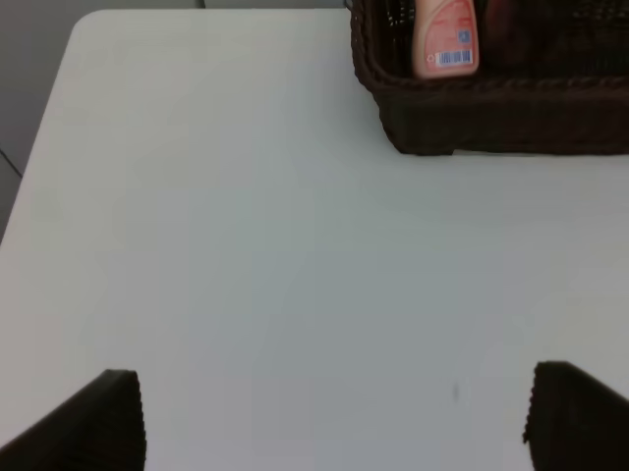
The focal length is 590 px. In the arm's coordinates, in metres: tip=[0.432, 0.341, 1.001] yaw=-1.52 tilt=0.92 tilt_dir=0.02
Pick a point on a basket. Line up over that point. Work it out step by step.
Basket: pixel (562, 103)
Spot straight below the gripper: below the image
Gap right in the image ≈ 0.172 m
Gap up in the image ≈ 0.246 m
Image right, in the arm's axes = (cos(yaw), sin(yaw)) = (cos(-1.52), sin(-1.52)) = (0.051, -0.999)
Image up, in the arm's axes = (-sin(yaw), cos(yaw)) = (0.999, 0.051)
Move = gap right × image right + gap up × image up = 0.172 × (0.051, -0.999) + 0.246 × (0.999, 0.051) = (0.255, -0.159) m
Goal = tip + move = (0.432, 0.341) + (0.255, -0.159) = (0.687, 0.182) m
Length of the move = √(0.255² + (-0.159)²) = 0.301 m
Lined up to begin with (within 0.02 m)? 0.301 ≥ 0.02, so no
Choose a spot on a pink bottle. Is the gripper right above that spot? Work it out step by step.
Pink bottle: pixel (446, 36)
Spot straight below the gripper: below the image
Gap right in the image ≈ 0.111 m
Gap up in the image ≈ 0.344 m
Image right, in the arm's axes = (cos(yaw), sin(yaw)) = (cos(-1.52), sin(-1.52)) = (0.051, -0.999)
Image up, in the arm's axes = (-sin(yaw), cos(yaw)) = (0.999, 0.051)
Move = gap right × image right + gap up × image up = 0.111 × (0.051, -0.999) + 0.344 × (0.999, 0.051) = (0.349, -0.093) m
Goal = tip + move = (0.432, 0.341) + (0.349, -0.093) = (0.781, 0.248) m
Length of the move = √(0.349² + (-0.093)²) = 0.361 m
Lined up (within 0.02 m)? 0.361 ≥ 0.02, so no
